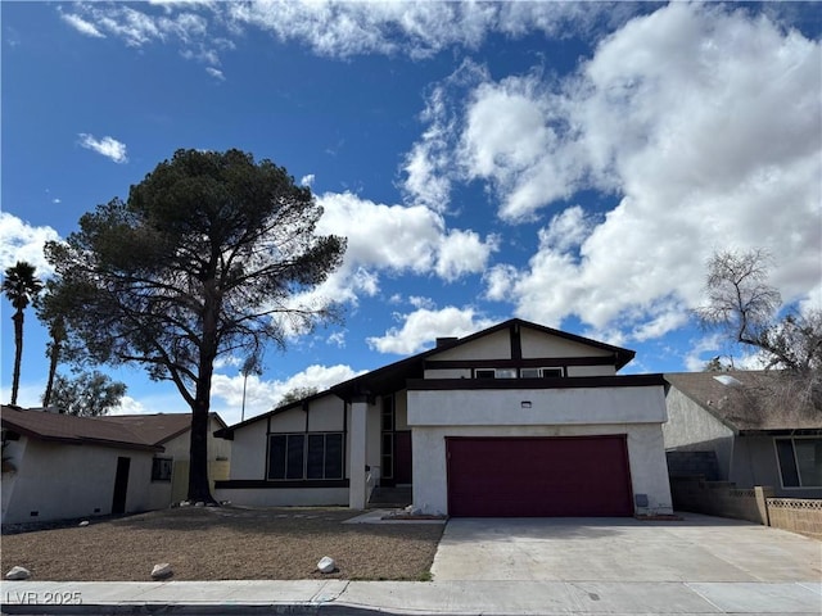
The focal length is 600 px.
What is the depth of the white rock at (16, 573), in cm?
902.3
